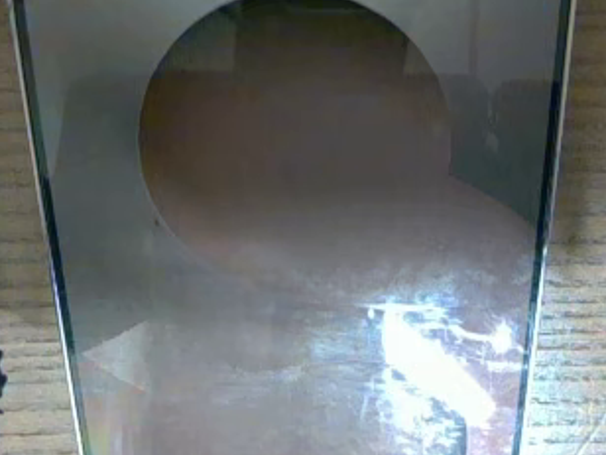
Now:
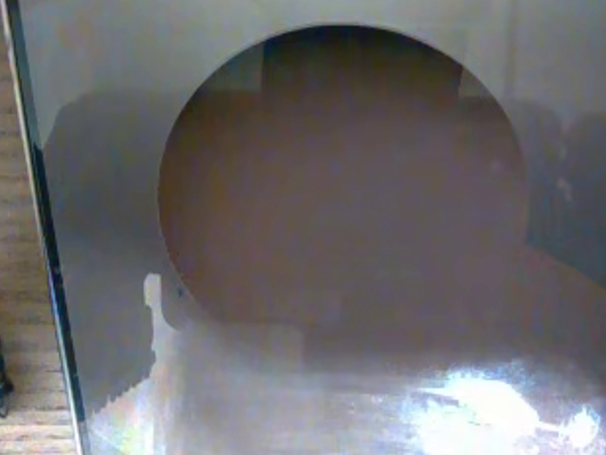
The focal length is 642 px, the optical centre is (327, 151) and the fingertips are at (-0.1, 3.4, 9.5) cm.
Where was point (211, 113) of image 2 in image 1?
[184, 66]
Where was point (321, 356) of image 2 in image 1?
[280, 278]
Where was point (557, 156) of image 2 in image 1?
[475, 108]
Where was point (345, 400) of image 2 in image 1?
[301, 317]
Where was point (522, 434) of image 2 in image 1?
[452, 343]
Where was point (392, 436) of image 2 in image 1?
[342, 348]
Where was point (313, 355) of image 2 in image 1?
[274, 277]
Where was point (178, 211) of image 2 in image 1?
[159, 155]
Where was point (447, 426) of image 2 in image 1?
[388, 338]
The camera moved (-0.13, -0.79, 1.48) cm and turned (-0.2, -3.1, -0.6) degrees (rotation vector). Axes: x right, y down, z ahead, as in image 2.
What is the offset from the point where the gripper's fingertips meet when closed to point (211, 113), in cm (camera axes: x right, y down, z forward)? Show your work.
Match in image 1: (184, 66)
Lens distortion: small
Corrected for the turn = (184, 66) rotated by (0.2, 3.1, 0.6) degrees = (221, 63)
Disparity in y = 63 - 113 = -50 px
Pixels from centre = 63 - 151 = -88 px
Depth = (focal length * move down - pixels from centre * move ahead) / disparity = (642 * (-0.79) - (-88) * 1.48) / (-50) = (-507.18 - (-130.24)) / (-50) = -376.94 / (-50) = 7.5 cm
Right of the camera = (x - centre x) * depth / focal length = (211 - 327) * 7.5 / 642 = -1.4 cm
Down from the camera = (y - centre y) * depth / focal length = (113 - 151) * 7.5 / 642 = -0.4 cm
Offset = (right, down, depth) - fingertips = (-1.4, -0.4, 7.5) - (-0.1, 3.4, 9.5) = (-1.3, -3.8, -2.0) cm
If I closed now, would that point be between the fingertips? no
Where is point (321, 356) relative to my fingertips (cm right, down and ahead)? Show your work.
Match in image 1: (280, 278)
Lens distortion: small
Corrected for the turn = (280, 278) rotated by (0.2, 3.1, 0.6) degrees = (314, 275)
Disparity in y = 275 - 356 = -81 px
Pixels from centre = 275 - 151 = 124 px
Depth = (focal length * move down - pixels from centre * move ahead) / disparity = (642 * (-0.79) - 124 * 1.48) / (-81) = (-507.18 - 183.52) / (-81) = -690.7 / (-81) = 8.5 cm
Right of the camera = (x - centre x) * depth / focal length = (321 - 327) * 8.5 / 642 = -0.1 cm
Down from the camera = (y - centre y) * depth / focal length = (356 - 151) * 8.5 / 642 = 2.7 cm
Offset = (right, down, depth) - fingertips = (-0.1, 2.7, 8.5) - (-0.1, 3.4, 9.5) = (0.0, -0.7, -1.0) cm
If I closed now, would that point be between the fingertips? maybe
